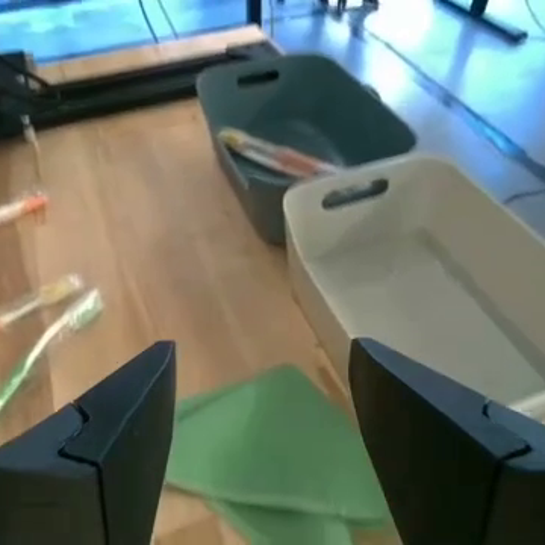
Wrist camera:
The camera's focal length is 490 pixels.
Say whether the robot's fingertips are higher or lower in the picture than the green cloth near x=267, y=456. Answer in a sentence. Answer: The robot's fingertips are higher in the picture.
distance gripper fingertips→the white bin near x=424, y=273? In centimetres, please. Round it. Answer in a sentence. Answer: The separation between the fingertips and the white bin near x=424, y=273 measures 32 centimetres.
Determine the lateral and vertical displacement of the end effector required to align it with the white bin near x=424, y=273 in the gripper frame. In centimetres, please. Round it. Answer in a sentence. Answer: To line the gripper up with the white bin near x=424, y=273 in its own frame, it should move 15 centimetres right and 8 centimetres down.
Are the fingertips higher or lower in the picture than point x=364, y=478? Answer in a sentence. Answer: The fingertips are higher in the picture.
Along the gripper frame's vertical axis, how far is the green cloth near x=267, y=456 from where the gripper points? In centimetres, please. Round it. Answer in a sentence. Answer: In the gripper frame, the vertical correction needed to align with the green cloth near x=267, y=456 is 15 centimetres down.
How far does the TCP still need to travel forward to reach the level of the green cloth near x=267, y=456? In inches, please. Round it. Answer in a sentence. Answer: The green cloth near x=267, y=456 lies ahead of the gripper tips, along the gripper axis, by 5 inches.
